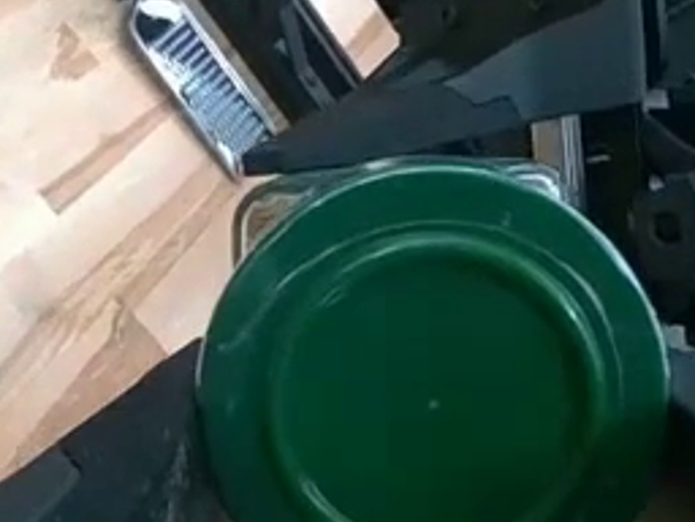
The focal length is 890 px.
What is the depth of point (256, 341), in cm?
8.3
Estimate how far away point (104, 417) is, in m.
0.08
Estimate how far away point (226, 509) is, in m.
0.09
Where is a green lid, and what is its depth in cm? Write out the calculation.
Position in the image: (435, 371)
Edge pixels: (199, 394), (666, 394)
Span in pixels = 666 − 199 = 467 px
Actual span ≈ 4.4 cm
Distance = focal length × actual span / span in pixels = 890 × 4.4 / 467 = 8.4 cm
